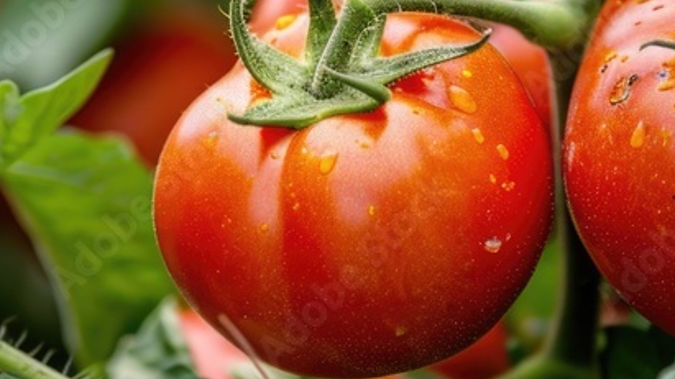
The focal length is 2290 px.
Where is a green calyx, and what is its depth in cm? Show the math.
Location: (329, 53)
Endpoints: (250, 73), (486, 33)
Size in pixels = √((486 − 250)² + (73 − 33)²) = 239 px
Physical size ≈ 4.2 cm
Depth = focal length × physical size ÷ size in pixels = 2290 × 4.2 ÷ 239 = 40.2 cm
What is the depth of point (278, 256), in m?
0.397
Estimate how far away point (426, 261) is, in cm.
39.1
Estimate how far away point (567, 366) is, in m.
0.443
